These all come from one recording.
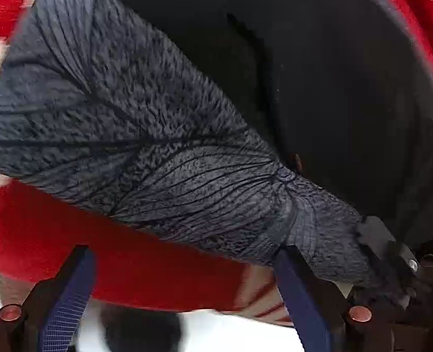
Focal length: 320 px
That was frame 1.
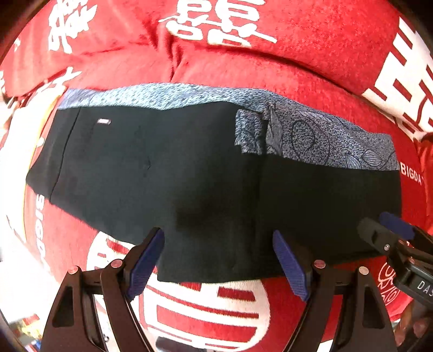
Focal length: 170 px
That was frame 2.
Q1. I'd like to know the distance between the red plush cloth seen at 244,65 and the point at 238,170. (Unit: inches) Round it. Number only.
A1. 8

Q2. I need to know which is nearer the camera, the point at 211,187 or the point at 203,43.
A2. point at 211,187

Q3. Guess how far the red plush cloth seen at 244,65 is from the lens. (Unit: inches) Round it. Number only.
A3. 9

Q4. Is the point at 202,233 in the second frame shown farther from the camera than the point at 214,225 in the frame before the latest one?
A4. Yes.

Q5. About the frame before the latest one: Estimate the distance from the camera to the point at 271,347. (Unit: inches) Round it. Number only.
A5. 36

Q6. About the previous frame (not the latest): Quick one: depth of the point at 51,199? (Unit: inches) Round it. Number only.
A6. 5

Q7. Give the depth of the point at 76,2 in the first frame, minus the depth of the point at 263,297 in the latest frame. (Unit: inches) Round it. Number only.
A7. -3

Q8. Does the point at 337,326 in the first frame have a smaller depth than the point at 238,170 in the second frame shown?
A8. Yes.

